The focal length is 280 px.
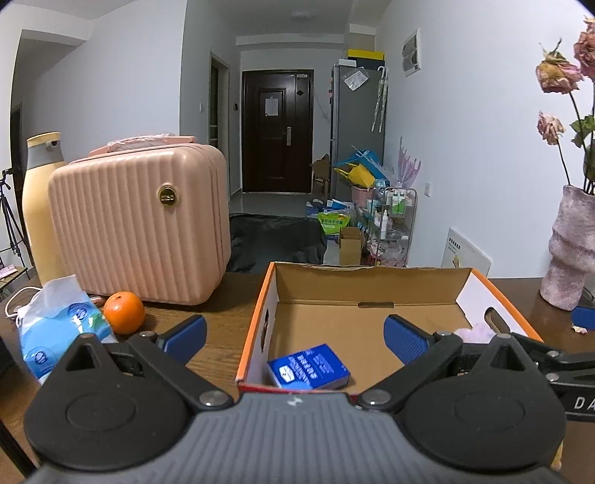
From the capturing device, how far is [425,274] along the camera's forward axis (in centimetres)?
39.9

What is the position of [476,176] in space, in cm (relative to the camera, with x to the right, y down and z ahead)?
(84.1, -33.8, 107.2)

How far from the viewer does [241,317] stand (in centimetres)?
39.4

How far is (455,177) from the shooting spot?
1278 millimetres

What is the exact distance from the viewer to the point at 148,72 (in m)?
2.02

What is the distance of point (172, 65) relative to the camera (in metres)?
2.01

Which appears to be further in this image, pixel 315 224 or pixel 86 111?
pixel 86 111

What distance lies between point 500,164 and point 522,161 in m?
0.15

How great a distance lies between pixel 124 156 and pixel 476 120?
1.37m

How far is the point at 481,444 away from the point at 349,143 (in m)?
2.96

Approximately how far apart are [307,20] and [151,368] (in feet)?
14.10

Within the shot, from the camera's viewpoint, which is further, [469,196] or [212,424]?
[469,196]

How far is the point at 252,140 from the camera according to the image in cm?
442.6

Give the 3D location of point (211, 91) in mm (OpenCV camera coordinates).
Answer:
(-1120, -2077, 3140)

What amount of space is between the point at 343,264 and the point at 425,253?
64.8 cm

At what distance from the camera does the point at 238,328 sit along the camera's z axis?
0.37 m

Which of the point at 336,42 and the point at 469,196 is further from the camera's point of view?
the point at 336,42

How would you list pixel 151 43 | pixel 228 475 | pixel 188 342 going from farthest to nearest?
pixel 151 43
pixel 188 342
pixel 228 475

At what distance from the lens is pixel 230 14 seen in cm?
260.0

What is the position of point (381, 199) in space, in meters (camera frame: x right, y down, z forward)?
(0.617, -0.356, 1.931)

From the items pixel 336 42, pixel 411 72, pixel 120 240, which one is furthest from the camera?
pixel 336 42

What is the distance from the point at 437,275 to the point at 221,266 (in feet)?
1.12

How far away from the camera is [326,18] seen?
2797 millimetres
